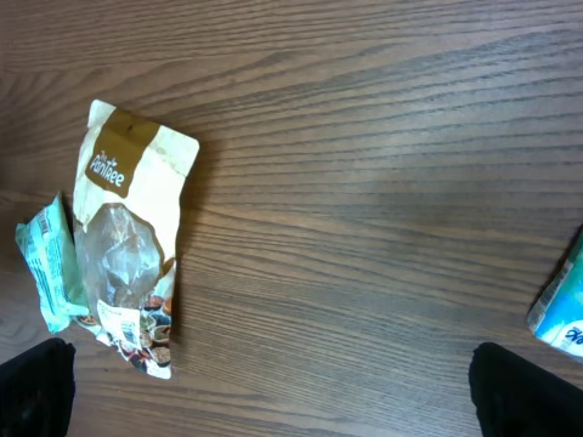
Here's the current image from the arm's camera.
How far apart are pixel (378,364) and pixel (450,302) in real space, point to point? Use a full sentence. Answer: The distance from pixel (378,364) to pixel (450,302) is 73 millimeters.
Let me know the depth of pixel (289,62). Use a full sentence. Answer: Pixel (289,62) has a depth from the camera of 289 millimeters.
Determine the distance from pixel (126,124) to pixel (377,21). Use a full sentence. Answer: The real-world distance between pixel (126,124) and pixel (377,21) is approximately 211 millimeters.
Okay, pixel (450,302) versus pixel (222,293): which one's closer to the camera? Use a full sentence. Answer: In the comparison between pixel (450,302) and pixel (222,293), the closer to the camera is pixel (450,302).
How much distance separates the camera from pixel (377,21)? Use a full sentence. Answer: Pixel (377,21) sits 262 millimeters from the camera.
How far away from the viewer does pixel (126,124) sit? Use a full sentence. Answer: The z-distance from the camera to pixel (126,124) is 325 millimeters.
